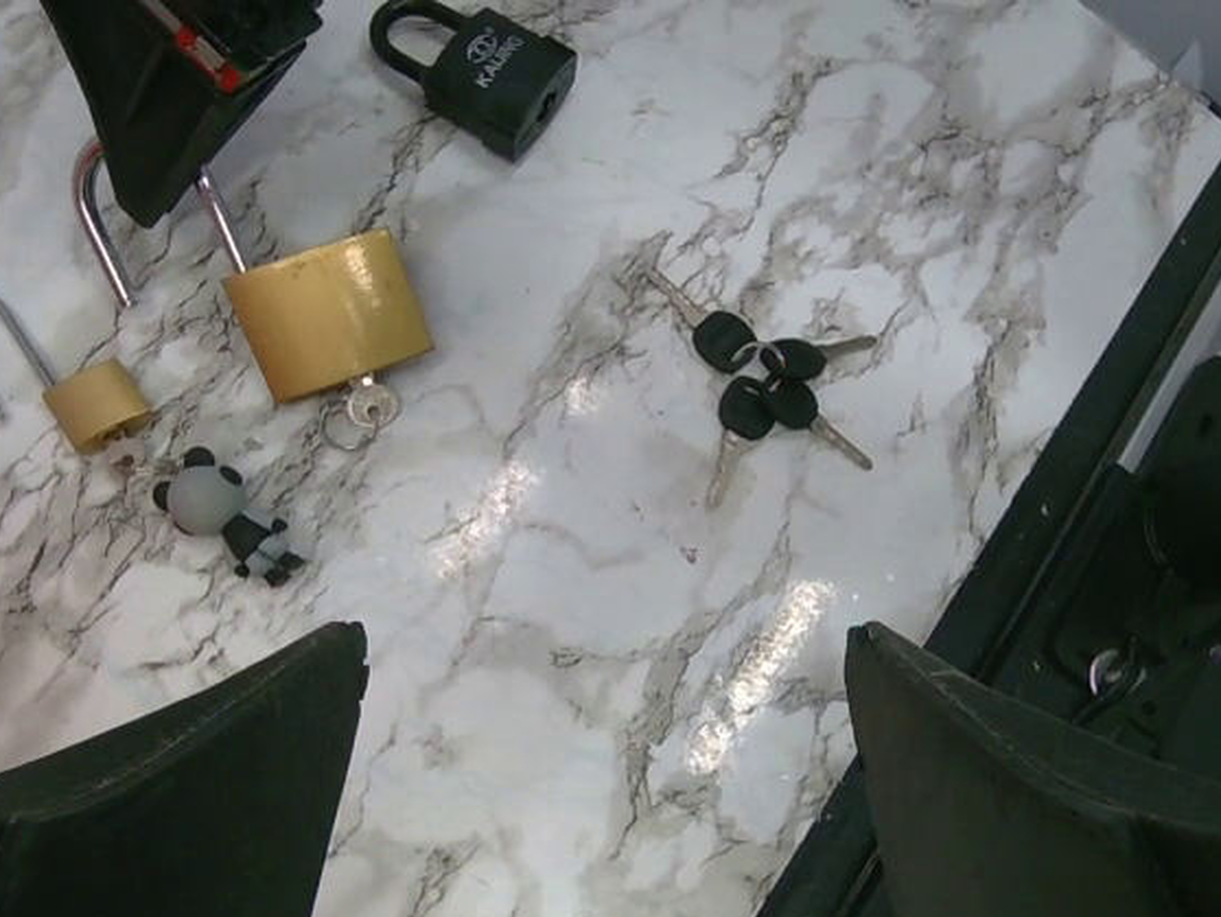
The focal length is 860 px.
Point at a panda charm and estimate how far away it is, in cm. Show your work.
Location: (204, 502)
Opposite edges: (178, 475), (289, 573)
Size in the image = √((289 - 178)² + (573 - 475)²) = 148 px
Real size ≈ 5.3 cm
Distance from the camera = focal length · real size / size in the image = 860 · 5.3 / 148 = 30.8 cm
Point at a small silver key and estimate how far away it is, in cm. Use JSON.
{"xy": [745, 414], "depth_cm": 38.3}
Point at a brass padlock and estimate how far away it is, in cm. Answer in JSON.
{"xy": [97, 405], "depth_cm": 32.0}
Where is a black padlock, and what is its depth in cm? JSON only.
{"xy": [499, 77], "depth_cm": 37.1}
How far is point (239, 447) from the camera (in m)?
0.340
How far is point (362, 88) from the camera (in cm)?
38.6
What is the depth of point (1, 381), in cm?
32.7
